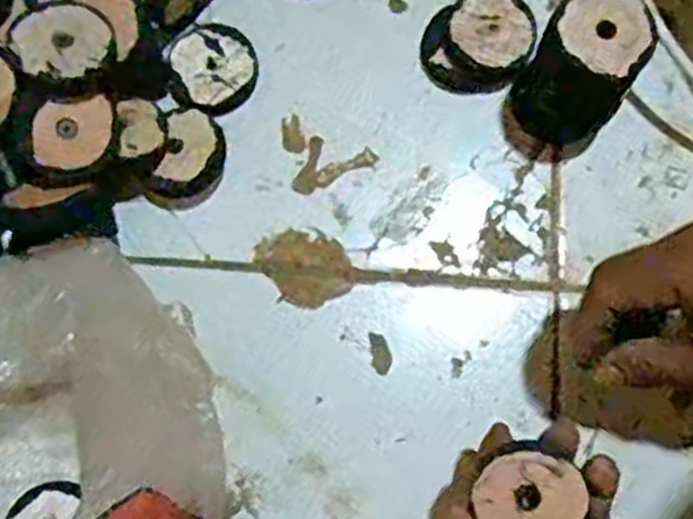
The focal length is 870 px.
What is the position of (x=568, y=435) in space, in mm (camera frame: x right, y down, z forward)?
(118, 94, 466)

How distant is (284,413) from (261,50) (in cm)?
20.7

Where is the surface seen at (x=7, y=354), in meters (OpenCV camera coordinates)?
(-0.165, 0.046, 0.423)

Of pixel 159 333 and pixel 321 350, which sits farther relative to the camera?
pixel 321 350

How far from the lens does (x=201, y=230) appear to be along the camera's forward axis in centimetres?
48.1

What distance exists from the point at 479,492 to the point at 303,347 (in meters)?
0.133

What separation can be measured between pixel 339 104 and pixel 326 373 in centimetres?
15.4

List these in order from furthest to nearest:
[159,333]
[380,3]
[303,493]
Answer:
[380,3], [303,493], [159,333]

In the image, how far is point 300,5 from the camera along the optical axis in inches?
20.04

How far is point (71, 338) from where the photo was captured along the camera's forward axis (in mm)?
415

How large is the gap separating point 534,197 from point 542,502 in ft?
0.598

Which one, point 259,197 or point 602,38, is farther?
point 259,197

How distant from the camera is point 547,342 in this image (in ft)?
1.557

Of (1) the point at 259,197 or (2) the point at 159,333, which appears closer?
(2) the point at 159,333

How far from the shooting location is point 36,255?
45.5 cm

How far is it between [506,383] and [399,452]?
0.226ft

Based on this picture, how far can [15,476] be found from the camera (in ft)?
1.495

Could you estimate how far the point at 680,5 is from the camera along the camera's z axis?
1.517ft

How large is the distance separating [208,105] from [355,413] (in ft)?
0.617

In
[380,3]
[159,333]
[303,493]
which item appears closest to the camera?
[159,333]

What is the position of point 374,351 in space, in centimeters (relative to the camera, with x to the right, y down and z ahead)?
(1.5, 5.0, 47.4)

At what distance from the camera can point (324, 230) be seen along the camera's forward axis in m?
0.487

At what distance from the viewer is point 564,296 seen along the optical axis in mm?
480
